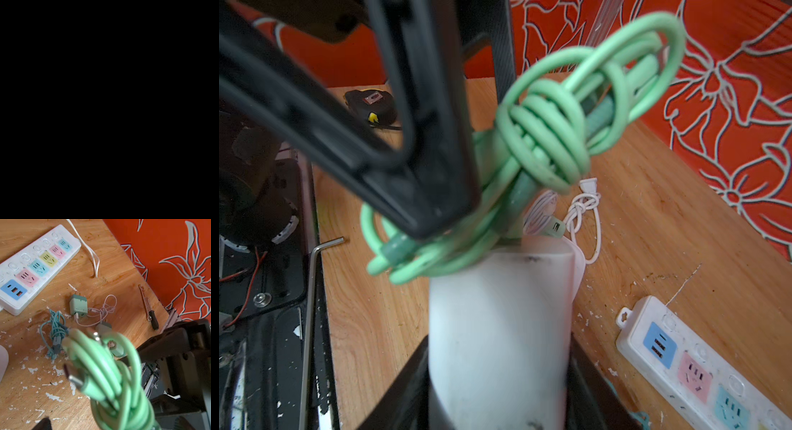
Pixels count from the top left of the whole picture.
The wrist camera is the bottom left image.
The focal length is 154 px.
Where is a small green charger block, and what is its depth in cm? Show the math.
Pixel: (78, 305)
Endpoints: (78, 295), (78, 315)
Size in pixels = 315 − 295 = 20 px
Physical size ≈ 5.0 cm
Depth = focal length × physical size / size in pixels = 154 × 5.0 / 20 = 38.5 cm
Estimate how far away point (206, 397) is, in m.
0.138
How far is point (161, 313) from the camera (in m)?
0.682
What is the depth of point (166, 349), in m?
0.140
